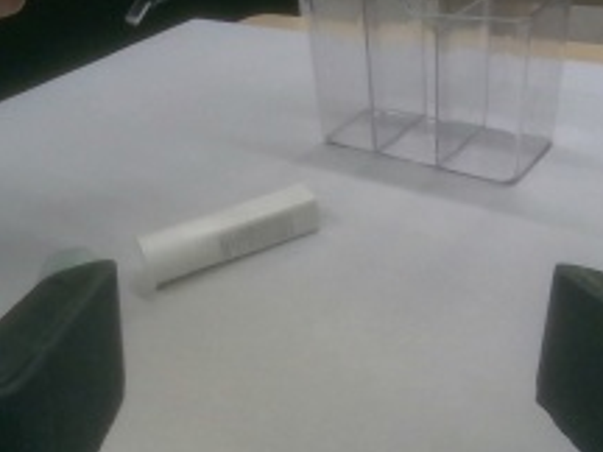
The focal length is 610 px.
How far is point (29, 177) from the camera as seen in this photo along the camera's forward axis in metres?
0.408

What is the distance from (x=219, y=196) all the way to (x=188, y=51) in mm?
286

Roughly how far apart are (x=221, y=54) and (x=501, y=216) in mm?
355

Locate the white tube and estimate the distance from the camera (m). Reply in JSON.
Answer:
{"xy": [230, 241], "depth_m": 0.288}

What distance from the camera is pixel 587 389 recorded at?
88mm

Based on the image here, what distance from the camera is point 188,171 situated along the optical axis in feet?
1.265

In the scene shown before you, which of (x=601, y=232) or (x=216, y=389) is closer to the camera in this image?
(x=216, y=389)

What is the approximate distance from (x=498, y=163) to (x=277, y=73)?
24.5 cm

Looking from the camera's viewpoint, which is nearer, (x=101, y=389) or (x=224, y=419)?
(x=101, y=389)

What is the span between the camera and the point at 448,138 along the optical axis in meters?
0.330

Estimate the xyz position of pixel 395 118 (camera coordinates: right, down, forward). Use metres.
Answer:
(0.052, -0.060, 0.345)

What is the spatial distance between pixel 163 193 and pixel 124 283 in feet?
0.277

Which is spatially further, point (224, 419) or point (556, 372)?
point (224, 419)

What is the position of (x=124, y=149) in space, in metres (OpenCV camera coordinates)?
(-0.125, -0.054, 0.425)

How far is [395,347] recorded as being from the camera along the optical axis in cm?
23.7

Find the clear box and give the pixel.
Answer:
(439,54)

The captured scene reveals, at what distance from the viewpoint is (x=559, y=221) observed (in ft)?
0.955

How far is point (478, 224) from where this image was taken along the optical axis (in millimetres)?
298

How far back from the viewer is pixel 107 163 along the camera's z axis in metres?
0.412
